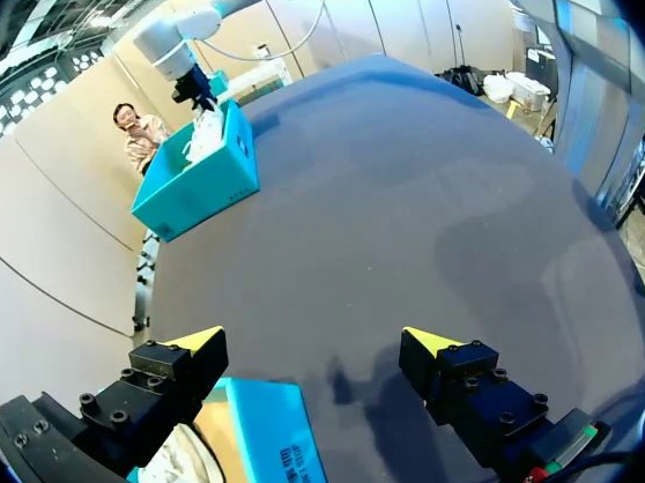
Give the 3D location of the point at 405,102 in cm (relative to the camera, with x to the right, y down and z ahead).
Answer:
(22.8, -37.8, 56.2)

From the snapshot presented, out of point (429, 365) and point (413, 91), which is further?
point (413, 91)

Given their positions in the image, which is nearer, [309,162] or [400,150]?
[400,150]

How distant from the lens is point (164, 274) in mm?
497

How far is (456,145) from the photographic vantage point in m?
0.425

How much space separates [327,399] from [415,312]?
0.160m

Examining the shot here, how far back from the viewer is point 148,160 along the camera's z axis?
153.1cm

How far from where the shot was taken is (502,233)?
30.2 centimetres

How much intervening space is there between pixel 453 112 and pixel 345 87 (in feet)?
1.323

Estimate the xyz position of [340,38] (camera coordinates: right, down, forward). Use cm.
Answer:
(17.8, -180.7, 162.2)

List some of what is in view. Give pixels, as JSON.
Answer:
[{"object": "shoe", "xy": [184, 469]}]

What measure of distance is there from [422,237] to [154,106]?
119.30 inches

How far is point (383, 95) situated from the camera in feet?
2.015

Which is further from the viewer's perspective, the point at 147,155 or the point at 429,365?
the point at 147,155

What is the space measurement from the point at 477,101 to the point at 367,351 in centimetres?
66.8

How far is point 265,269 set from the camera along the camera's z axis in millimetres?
409

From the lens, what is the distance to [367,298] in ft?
1.072

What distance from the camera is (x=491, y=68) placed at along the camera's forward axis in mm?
1706
